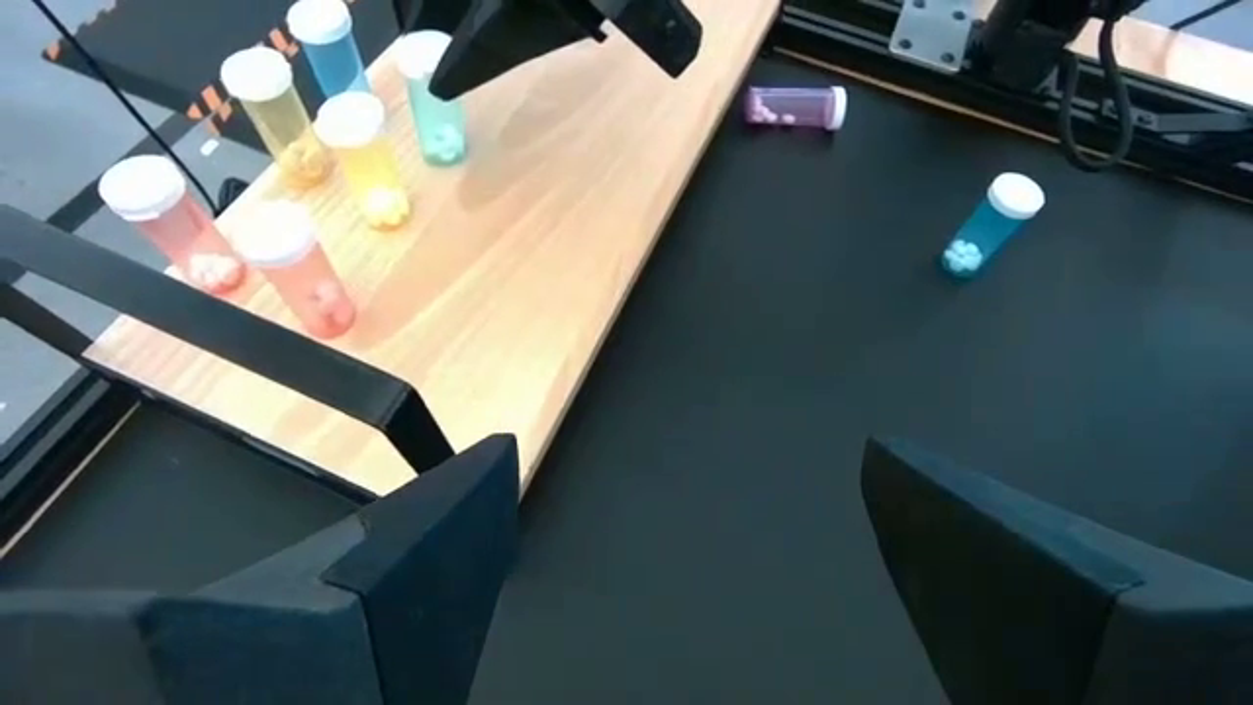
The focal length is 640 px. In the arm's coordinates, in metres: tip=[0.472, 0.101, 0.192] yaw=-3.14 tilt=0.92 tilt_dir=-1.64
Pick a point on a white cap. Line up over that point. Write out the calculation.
White cap: at (141, 187)
Going straight down, the gripper lands at: (618, 642)
Gap right in the picture: about -0.189 m
Gap up in the picture: about 0.137 m
Picture right, in the arm's axes = (cos(yaw), sin(yaw)) = (cos(-3.14), sin(-3.14)) = (-1.000, -0.002)
Picture up, in the arm's axes = (-sin(yaw), cos(yaw)) = (0.002, -1.000)
Move = gap right * picture right + gap up * picture up = -0.189 * (-1.000, -0.002) + 0.137 * (0.002, -1.000) = (0.189, -0.137) m
New position = tip + move = (0.472, 0.101) + (0.189, -0.137) = (0.661, -0.036) m
Distance to move = sqrt(0.189^2 + (-0.137)^2) = 0.233 m
Lined up already (within 0.02 m)? 0.233 >= 0.02, so no
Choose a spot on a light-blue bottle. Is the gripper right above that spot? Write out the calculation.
Light-blue bottle: at (1011, 204)
Going straight down, the gripper lands at: (618, 642)
Gap right in the picture: about 0.198 m
Gap up in the picture: about 0.201 m
Picture right, in the arm's axes = (cos(yaw), sin(yaw)) = (cos(-3.14), sin(-3.14)) = (-1.000, -0.002)
Picture up, in the arm's axes = (-sin(yaw), cos(yaw)) = (0.002, -1.000)
Move = gap right * picture right + gap up * picture up = 0.198 * (-1.000, -0.002) + 0.201 * (0.002, -1.000) = (-0.198, -0.201) m
New position = tip + move = (0.472, 0.101) + (-0.198, -0.201) = (0.274, -0.100) m
Distance to move = sqrt((-0.198)^2 + (-0.201)^2) = 0.282 m
Lined up (within 0.02 m)? 0.282 >= 0.02, so no
